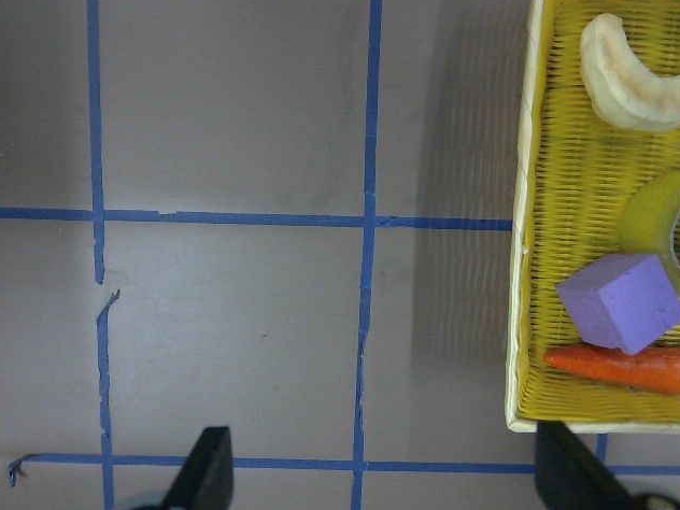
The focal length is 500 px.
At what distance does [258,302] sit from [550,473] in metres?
0.352

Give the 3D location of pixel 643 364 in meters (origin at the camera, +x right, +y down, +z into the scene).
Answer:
(0.263, 0.095, 0.430)

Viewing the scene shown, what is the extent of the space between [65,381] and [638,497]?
494 millimetres

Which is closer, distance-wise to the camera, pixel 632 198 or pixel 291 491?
pixel 632 198

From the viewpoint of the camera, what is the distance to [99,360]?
0.469m

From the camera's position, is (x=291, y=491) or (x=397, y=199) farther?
(x=291, y=491)

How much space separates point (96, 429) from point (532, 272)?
1.426ft

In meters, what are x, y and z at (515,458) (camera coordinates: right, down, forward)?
(0.171, 0.198, 0.483)

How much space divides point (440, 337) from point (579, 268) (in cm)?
13.9

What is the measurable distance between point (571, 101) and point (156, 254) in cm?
39.1

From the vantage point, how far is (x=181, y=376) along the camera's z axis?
471mm

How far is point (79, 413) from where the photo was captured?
477 millimetres

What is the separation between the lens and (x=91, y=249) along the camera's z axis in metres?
0.454

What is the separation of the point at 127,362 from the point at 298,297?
0.173m

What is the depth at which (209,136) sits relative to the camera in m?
0.440

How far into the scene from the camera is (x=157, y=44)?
0.429 meters

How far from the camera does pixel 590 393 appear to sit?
43.9cm

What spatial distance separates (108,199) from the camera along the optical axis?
1.471ft

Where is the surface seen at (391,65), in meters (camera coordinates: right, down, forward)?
(0.044, -0.164, 0.431)

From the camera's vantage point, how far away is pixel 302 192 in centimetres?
44.7
